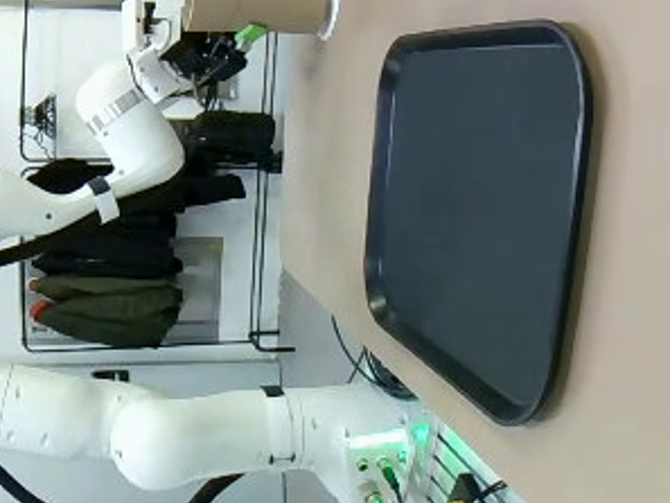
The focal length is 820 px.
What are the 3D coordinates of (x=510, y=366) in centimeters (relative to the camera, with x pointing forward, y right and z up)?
(54.3, 12.0, -7.6)

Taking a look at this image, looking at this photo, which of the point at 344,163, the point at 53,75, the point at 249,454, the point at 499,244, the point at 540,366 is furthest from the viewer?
the point at 53,75

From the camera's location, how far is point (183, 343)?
4.47 m

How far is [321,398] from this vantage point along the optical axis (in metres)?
1.04

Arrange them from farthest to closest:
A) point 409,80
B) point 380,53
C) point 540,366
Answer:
point 380,53 → point 409,80 → point 540,366

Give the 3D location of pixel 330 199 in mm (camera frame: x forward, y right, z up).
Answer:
(954, -5, 61)

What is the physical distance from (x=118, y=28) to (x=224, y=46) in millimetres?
3434

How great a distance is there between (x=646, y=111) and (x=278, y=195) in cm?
411.5

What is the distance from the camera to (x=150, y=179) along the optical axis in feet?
3.62

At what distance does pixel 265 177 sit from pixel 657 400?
4130 mm

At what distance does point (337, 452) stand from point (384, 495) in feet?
0.27

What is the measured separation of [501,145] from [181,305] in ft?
12.73

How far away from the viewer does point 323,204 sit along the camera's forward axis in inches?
38.57

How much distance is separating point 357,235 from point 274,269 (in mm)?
3708

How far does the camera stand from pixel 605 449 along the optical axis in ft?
1.43

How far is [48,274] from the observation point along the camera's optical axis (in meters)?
3.98

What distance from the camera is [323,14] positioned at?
0.97m

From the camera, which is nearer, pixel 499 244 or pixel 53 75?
pixel 499 244

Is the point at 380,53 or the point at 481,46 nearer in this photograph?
the point at 481,46

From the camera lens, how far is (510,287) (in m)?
0.55

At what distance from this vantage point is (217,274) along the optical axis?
4.47 meters

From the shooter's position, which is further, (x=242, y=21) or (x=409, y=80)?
(x=242, y=21)

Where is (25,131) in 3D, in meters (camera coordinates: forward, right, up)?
(4.024, -1.585, 0.657)
